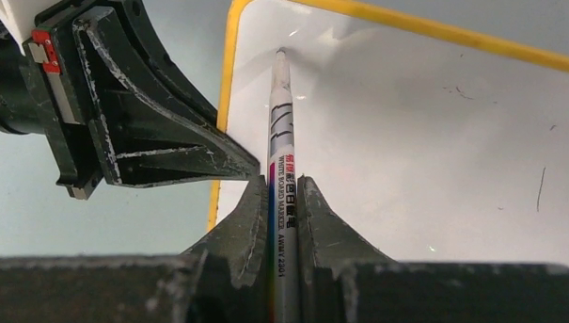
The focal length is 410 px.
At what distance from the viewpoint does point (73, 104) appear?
187 mm

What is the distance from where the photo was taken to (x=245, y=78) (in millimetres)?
199

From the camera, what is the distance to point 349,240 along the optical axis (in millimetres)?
87

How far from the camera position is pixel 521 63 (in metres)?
0.169

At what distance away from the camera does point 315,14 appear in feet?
0.559

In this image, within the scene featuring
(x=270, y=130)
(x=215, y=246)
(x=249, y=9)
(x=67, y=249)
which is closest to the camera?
(x=215, y=246)

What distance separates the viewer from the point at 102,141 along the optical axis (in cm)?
21.0

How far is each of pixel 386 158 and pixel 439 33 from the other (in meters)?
0.075

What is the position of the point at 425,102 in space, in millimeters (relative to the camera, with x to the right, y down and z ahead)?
(67, -28, 191)

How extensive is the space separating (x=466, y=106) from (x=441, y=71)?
0.024m

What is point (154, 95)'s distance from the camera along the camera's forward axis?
0.202 metres

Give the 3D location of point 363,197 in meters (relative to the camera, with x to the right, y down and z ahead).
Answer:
(0.047, 0.021, 0.243)

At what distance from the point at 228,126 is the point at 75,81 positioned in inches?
3.04

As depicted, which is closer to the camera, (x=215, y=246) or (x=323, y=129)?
(x=215, y=246)

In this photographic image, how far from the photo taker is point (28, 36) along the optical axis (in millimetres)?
171

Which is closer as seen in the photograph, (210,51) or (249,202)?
(249,202)

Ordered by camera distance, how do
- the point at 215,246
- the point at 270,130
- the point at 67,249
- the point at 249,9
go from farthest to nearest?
the point at 67,249 > the point at 249,9 > the point at 270,130 > the point at 215,246

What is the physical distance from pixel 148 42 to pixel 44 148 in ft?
0.643

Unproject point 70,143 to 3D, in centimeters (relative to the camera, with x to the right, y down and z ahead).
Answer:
(-10.8, -0.9, 20.2)

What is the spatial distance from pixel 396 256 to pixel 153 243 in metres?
0.192

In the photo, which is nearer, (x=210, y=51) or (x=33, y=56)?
(x=33, y=56)

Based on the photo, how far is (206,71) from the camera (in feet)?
1.140

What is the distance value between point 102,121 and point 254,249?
15.2 cm
